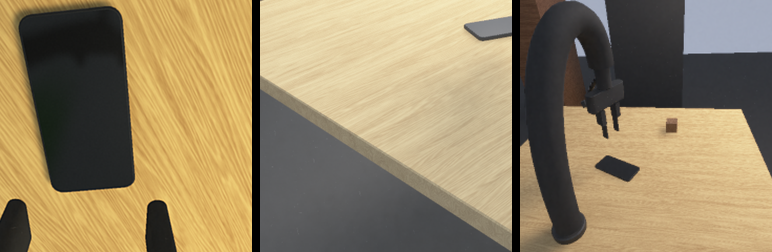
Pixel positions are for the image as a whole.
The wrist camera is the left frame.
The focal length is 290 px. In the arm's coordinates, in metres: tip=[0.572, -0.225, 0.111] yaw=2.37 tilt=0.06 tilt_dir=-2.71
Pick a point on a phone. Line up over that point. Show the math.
Phone: pixel (81, 96)
Spot straight below the gripper: (98, 96)
Gap right in the picture ≈ -0.014 m
Gap up in the picture ≈ 0.000 m
Picture right, in the arm's axes = (cos(yaw), sin(yaw)) = (cos(2.37), sin(2.37)) = (-0.717, 0.697)
Picture up, in the arm's axes = (-sin(yaw), cos(yaw)) = (-0.697, -0.717)
Move = gap right × picture right + gap up × picture up = -0.014 × (-0.717, 0.697) + 0.000 × (-0.697, -0.717) = (0.010, -0.010) m
Goal = tip + move = (0.572, -0.225) + (0.010, -0.010) = (0.582, -0.235) m
Length of the move = √(0.010² + (-0.010)²) = 0.014 m
Lined up to begin with (within 0.02 m)? 0.014 < 0.02, so yes
